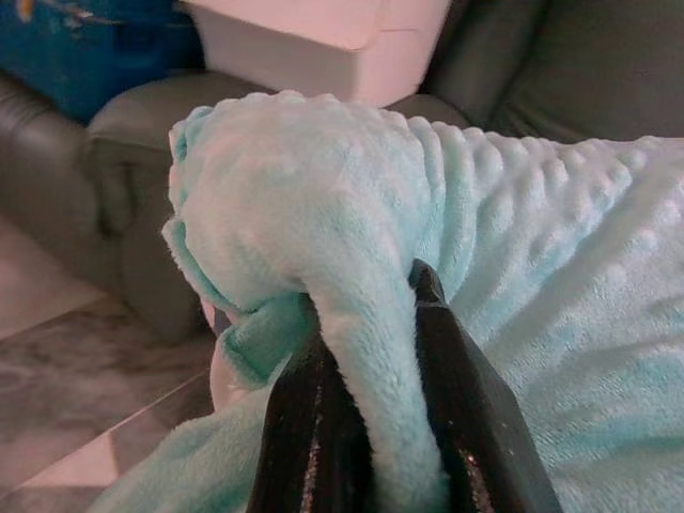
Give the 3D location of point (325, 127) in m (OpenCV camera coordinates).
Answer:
(-0.005, -0.030, 0.098)

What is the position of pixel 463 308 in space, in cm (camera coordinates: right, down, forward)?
(2.9, 1.2, 10.9)

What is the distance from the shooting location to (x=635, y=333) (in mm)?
102

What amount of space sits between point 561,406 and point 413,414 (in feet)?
0.16

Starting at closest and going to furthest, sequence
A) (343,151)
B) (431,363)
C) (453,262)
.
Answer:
1. (431,363)
2. (343,151)
3. (453,262)

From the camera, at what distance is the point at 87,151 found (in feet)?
2.18

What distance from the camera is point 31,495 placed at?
755 millimetres

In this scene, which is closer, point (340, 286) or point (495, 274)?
point (340, 286)

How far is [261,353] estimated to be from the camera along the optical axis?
0.10 m

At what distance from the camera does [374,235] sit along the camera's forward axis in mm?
72

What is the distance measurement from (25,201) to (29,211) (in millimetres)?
27

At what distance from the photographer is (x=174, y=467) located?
7.9cm

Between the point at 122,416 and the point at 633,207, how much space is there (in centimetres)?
96.6

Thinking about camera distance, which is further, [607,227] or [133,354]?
[133,354]

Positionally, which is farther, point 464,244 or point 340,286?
point 464,244

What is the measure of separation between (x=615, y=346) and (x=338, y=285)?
73 mm

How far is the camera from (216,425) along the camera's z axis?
81 millimetres

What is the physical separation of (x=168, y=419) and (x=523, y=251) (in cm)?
92.7

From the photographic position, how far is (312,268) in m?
0.07

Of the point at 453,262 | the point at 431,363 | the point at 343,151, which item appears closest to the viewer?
the point at 431,363

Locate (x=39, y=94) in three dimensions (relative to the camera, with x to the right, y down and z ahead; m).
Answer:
(-0.558, -0.297, 0.770)

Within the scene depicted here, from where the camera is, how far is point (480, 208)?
0.412ft

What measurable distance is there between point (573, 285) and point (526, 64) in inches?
34.35
